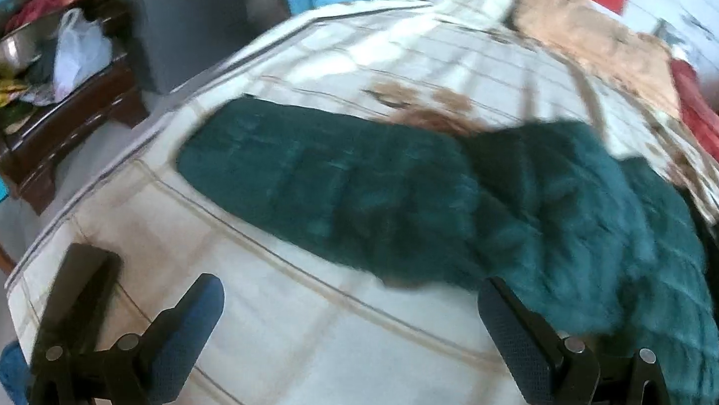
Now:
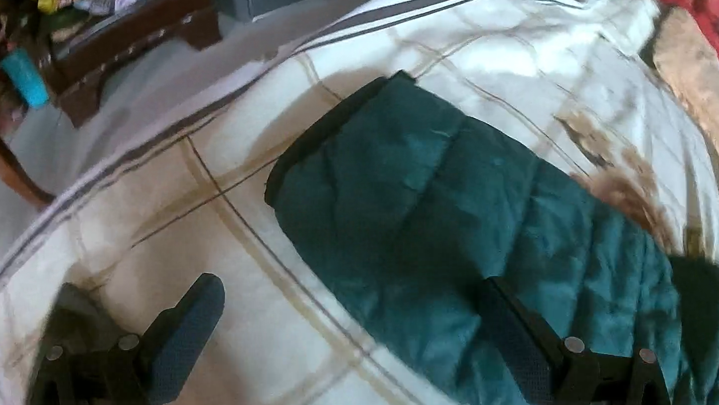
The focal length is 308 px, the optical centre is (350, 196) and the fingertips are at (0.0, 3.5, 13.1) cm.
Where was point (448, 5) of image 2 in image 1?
[291, 43]
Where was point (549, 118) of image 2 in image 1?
[356, 92]
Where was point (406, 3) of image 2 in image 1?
[260, 50]
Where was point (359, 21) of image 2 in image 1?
[227, 71]
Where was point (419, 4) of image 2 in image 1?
[269, 48]
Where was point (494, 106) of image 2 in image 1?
[312, 97]
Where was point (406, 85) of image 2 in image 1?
[241, 99]
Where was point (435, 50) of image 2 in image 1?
[276, 76]
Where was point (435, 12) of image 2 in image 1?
[281, 50]
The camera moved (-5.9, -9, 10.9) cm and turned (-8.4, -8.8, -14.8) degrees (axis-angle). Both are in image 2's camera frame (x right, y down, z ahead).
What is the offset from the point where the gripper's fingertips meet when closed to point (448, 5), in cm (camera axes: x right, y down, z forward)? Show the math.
Match in image 1: (291, 43)
Lens distortion: too large to triangulate
Estimated depth ≈ 24.8 cm
Right of the camera ≈ 9.6 cm
Down from the camera ≈ -18.6 cm
Offset = (right, down, depth) − fingertips = (9.6, -18.6, 24.8) − (0.0, 3.5, 13.1) = (9.6, -22.1, 11.7) cm
Between the fingers? no
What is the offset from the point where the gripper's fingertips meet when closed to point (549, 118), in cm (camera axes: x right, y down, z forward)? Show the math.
Match in image 1: (356, 92)
Lens distortion: too large to triangulate
Estimated depth ≈ 18.9 cm
Right of the camera ≈ 14.8 cm
Down from the camera ≈ -5.7 cm
Offset = (right, down, depth) − fingertips = (14.8, -5.7, 18.9) − (0.0, 3.5, 13.1) = (14.8, -9.2, 5.8) cm
Between the fingers? no
